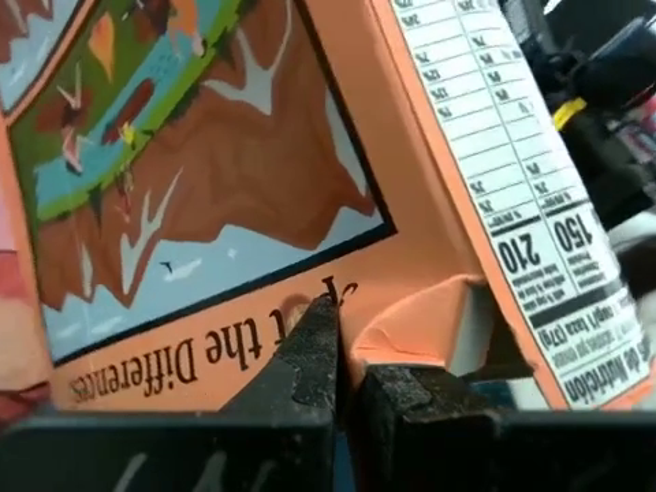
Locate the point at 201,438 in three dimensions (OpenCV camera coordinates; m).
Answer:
(-0.010, 0.015, 0.034)

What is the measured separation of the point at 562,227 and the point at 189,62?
0.370 ft

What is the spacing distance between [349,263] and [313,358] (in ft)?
0.116

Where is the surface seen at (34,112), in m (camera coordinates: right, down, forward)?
(-0.122, -0.056, 0.175)

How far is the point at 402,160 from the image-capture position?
0.321 ft

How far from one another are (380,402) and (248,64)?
9.7 cm

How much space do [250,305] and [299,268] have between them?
0.019 m

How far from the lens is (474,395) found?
0.214 feet

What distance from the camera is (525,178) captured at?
0.326ft

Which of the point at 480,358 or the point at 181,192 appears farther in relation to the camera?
the point at 181,192

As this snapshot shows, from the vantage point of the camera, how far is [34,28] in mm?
173

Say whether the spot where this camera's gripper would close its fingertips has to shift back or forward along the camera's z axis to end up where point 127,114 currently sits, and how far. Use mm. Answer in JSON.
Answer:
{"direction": "forward", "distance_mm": 38}

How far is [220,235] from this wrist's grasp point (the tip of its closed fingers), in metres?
0.044

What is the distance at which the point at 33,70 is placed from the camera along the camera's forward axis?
175mm

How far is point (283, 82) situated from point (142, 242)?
0.070m

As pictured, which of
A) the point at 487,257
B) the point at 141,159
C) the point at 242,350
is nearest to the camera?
the point at 487,257

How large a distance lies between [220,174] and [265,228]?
0.92 inches

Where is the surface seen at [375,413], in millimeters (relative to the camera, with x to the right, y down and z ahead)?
(7, 26, 70)

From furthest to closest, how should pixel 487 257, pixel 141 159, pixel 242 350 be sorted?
pixel 141 159 → pixel 242 350 → pixel 487 257

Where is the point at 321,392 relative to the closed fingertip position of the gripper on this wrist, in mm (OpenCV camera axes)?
(-3, 1, -46)

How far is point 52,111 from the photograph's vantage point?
6.66 inches

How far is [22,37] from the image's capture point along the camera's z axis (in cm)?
17.6

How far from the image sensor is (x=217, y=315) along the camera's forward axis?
0.414 feet

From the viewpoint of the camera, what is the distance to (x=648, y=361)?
0.337ft

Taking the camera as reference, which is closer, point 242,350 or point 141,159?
point 242,350

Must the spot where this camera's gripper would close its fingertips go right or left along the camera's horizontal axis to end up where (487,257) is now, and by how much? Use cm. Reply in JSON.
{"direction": "right", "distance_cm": 3.0}

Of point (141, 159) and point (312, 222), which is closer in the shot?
point (312, 222)
